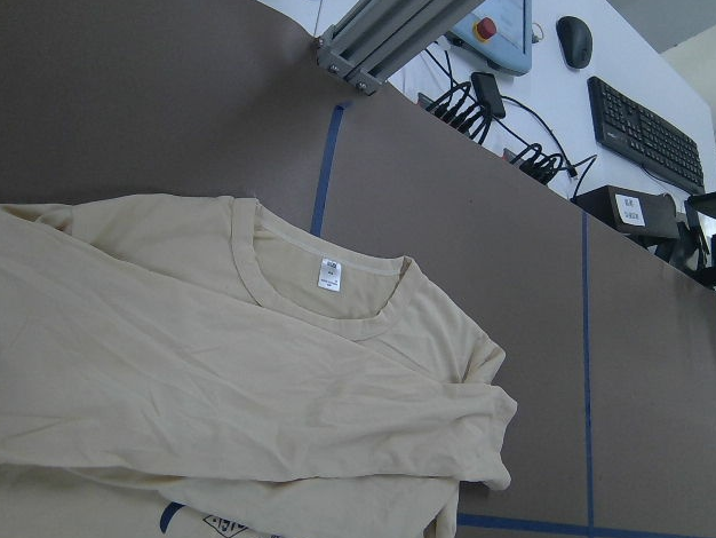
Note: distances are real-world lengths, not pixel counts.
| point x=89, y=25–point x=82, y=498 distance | 0.318 m |
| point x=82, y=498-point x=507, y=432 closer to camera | point x=82, y=498 |
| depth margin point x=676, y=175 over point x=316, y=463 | 0.771 m |
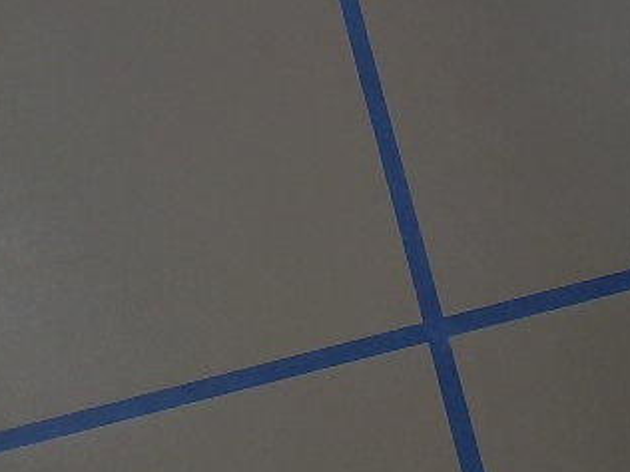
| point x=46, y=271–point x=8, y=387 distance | 0.060 m |
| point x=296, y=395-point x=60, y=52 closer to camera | point x=296, y=395 |
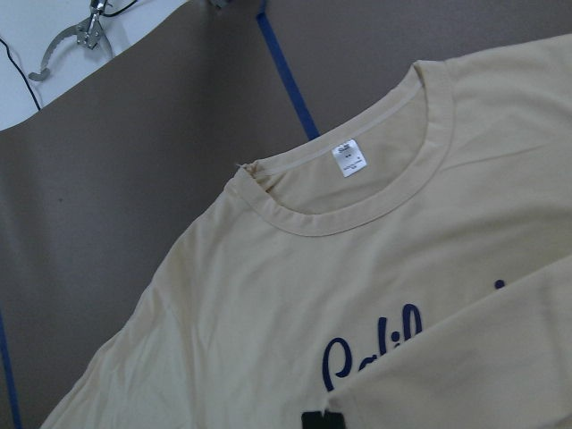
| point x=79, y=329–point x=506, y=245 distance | 0.392 m |
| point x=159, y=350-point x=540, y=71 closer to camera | point x=540, y=71 |
